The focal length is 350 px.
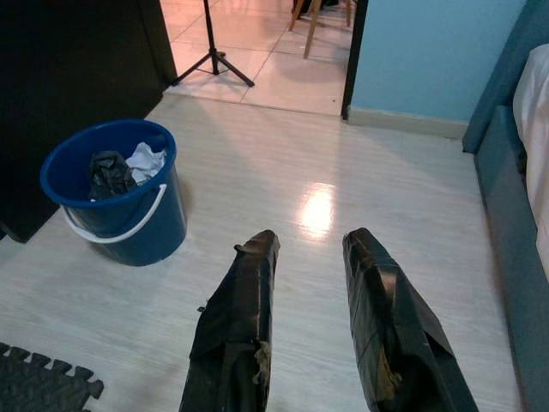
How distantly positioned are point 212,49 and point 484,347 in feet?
4.42

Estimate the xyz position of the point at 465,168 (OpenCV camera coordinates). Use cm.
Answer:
(59.5, -11.0, 109.9)

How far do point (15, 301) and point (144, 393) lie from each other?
0.41 meters

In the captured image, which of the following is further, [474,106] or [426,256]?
[474,106]

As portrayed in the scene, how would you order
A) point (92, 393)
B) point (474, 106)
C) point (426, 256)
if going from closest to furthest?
point (92, 393)
point (426, 256)
point (474, 106)

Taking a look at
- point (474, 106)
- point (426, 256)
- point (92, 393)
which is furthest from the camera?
point (474, 106)

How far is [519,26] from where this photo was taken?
89.4 centimetres

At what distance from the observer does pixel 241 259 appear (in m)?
0.08

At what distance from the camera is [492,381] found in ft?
2.28

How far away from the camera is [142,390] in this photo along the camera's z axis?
69.4cm

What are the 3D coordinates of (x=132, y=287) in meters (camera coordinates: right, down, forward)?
(-0.340, 0.201, 0.848)

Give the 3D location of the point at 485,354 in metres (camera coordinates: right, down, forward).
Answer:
(0.436, 0.312, 0.731)

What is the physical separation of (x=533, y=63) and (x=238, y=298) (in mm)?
1057

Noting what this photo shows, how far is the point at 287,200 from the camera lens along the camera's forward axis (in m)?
1.02

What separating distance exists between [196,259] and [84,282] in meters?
0.27

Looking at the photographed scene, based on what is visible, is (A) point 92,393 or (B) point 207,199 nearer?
(A) point 92,393

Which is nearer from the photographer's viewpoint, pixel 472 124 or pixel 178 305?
pixel 178 305

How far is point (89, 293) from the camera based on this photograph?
840 mm

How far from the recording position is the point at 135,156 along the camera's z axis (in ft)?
2.83

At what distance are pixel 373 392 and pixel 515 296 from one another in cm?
85.1

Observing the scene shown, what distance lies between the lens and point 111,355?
2.434 feet

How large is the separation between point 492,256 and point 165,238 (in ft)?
2.66

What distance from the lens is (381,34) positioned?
1.03 m
